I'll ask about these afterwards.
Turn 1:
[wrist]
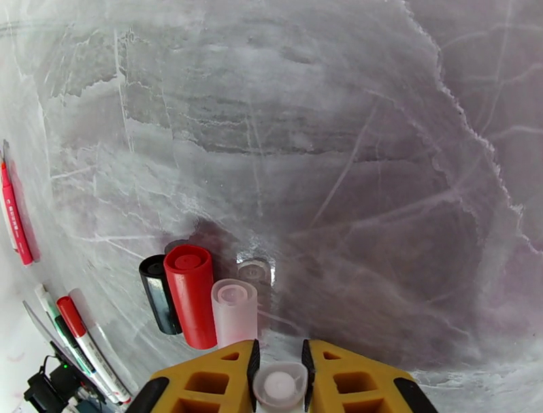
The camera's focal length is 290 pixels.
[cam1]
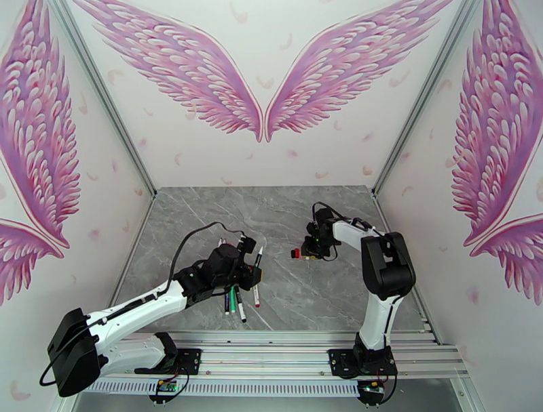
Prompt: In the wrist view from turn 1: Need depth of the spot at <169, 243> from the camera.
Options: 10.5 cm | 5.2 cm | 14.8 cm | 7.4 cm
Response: 10.5 cm

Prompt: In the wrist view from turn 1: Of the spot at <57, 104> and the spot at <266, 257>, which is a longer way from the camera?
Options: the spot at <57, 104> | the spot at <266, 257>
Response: the spot at <57, 104>

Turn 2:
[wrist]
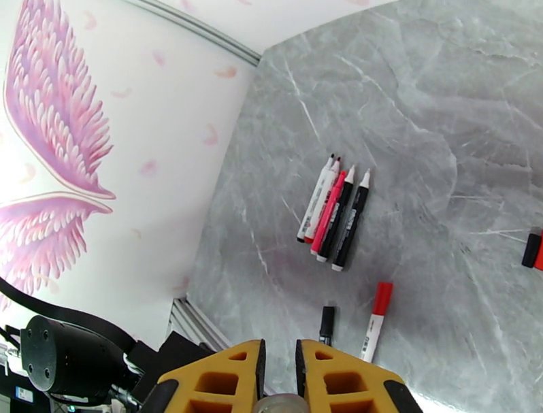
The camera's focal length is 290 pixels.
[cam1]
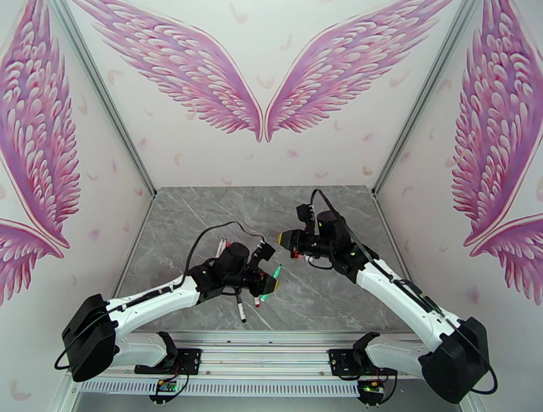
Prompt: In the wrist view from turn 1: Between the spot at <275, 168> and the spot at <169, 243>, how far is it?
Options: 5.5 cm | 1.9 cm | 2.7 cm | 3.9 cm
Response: 5.5 cm

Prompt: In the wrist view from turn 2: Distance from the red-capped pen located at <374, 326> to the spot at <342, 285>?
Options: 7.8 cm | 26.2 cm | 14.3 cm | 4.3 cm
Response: 7.8 cm

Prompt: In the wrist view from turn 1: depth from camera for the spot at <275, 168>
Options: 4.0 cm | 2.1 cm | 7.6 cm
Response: 7.6 cm

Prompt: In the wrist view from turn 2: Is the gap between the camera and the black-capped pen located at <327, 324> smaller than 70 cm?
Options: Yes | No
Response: Yes

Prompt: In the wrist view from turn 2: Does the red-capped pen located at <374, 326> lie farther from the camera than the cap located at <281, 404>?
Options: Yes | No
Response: Yes

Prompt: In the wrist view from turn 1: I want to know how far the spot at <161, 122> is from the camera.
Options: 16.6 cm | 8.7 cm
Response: 8.7 cm

